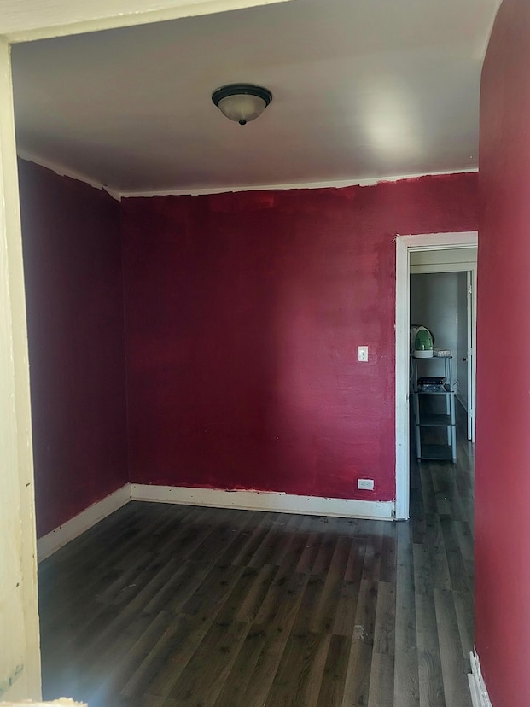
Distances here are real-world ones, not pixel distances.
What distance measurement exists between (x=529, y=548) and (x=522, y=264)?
2.04ft

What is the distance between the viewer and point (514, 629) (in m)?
1.25

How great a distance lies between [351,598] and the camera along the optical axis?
8.52 feet

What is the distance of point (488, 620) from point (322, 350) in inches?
85.7

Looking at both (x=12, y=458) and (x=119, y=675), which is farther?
(x=119, y=675)

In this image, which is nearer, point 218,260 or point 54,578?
point 54,578

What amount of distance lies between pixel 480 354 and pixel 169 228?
2.67m

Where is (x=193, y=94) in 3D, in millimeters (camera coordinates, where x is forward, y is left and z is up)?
(2077, 289, 1044)

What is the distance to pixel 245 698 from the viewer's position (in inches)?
75.6

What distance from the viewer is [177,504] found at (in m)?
3.98

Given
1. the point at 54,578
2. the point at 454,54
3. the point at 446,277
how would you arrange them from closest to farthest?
the point at 454,54
the point at 54,578
the point at 446,277

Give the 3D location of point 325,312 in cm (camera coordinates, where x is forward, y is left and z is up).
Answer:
(360, -42, 28)

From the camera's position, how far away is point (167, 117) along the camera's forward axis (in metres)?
2.33

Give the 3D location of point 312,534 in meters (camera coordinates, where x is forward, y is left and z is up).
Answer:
(3.39, -0.32, -1.20)

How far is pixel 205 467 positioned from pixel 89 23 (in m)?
3.40

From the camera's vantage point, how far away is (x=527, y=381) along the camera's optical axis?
1.12 m

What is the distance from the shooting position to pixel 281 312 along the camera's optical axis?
3.68 metres

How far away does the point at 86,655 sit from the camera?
218 cm

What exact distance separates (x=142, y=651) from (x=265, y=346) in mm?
2094

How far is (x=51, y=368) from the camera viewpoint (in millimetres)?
3124

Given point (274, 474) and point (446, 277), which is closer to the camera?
point (274, 474)

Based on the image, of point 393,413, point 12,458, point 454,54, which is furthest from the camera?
point 393,413

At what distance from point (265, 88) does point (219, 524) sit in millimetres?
2742
